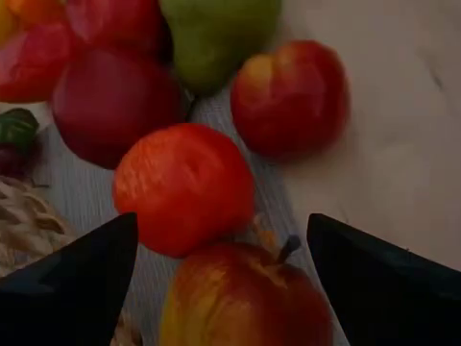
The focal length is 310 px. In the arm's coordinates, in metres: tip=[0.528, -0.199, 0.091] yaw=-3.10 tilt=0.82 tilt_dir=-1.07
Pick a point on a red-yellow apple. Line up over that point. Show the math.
Red-yellow apple: pixel (246, 298)
Going straight down, the gripper lands at: (282, 255)
Offset right in the picture: about -0.003 m
Offset up in the picture: about -0.023 m
Picture right, in the arm's axes = (cos(yaw), sin(yaw)) = (cos(-3.10), sin(-3.10)) = (-0.999, -0.042)
Picture up, in the arm's axes = (-sin(yaw), cos(yaw)) = (0.042, -0.999)
Move = offset right * picture right + offset up * picture up = -0.003 * (-0.999, -0.042) + (-0.023) * (0.042, -0.999) = (0.002, 0.023) m
Target = tip + move = (0.528, -0.199) + (0.002, 0.023) = (0.530, -0.176) m
Length of the move = sqrt(0.002^2 + 0.023^2) = 0.023 m
Lined up to begin with (within 0.02 m)? 0.023 >= 0.02, so no
